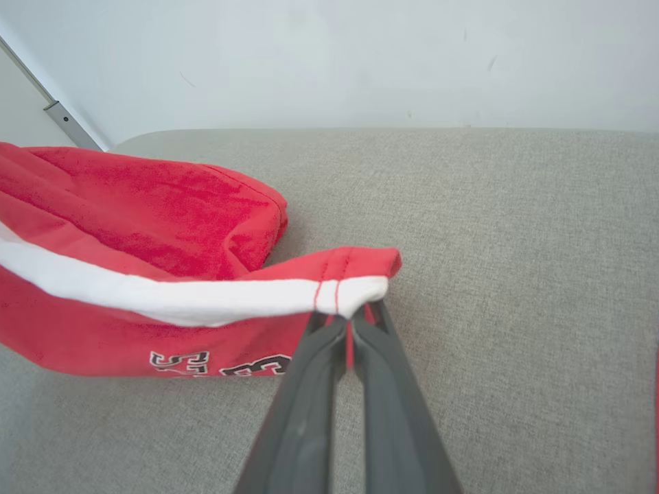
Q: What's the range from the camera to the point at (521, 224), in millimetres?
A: 206 millimetres
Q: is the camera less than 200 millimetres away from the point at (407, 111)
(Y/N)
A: N
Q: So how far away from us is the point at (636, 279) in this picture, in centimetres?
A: 16.1 centimetres
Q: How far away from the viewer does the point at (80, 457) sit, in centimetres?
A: 21.4 centimetres
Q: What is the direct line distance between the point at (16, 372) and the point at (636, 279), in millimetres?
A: 446 millimetres
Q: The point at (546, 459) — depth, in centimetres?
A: 13.0 centimetres
